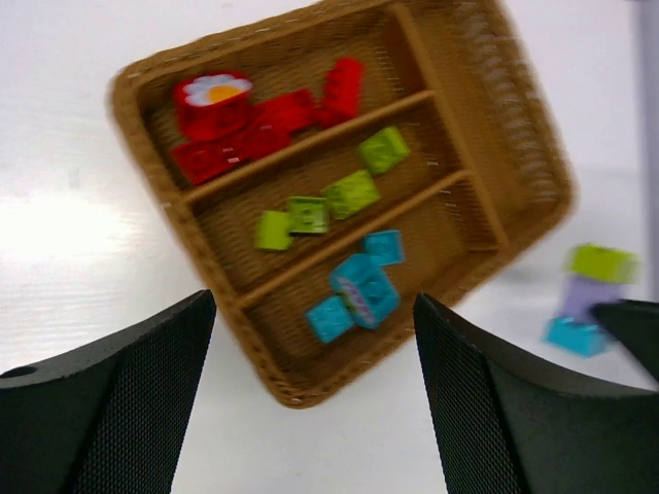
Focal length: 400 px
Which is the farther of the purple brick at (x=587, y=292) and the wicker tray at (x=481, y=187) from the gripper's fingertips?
the wicker tray
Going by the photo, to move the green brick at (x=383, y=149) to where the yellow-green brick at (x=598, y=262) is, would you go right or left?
right
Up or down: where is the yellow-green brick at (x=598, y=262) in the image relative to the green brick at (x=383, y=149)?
down
